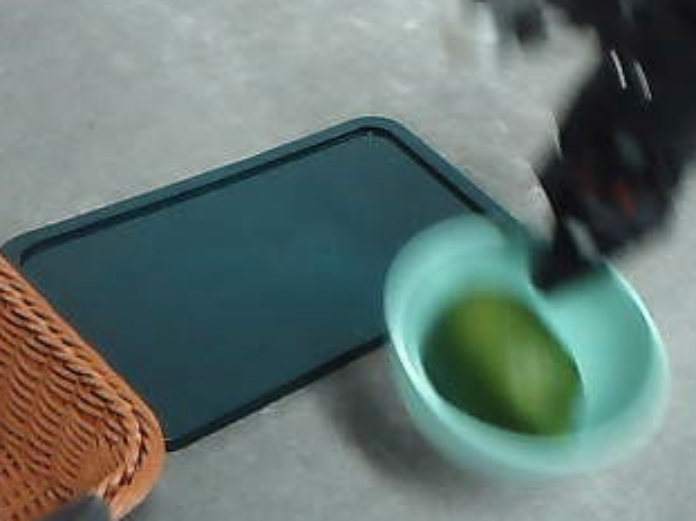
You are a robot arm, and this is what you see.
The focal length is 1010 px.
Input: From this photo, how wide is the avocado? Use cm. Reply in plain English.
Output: It's about 7.6 centimeters across.
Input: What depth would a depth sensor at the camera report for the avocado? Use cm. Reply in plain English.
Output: About 45.8 centimeters.
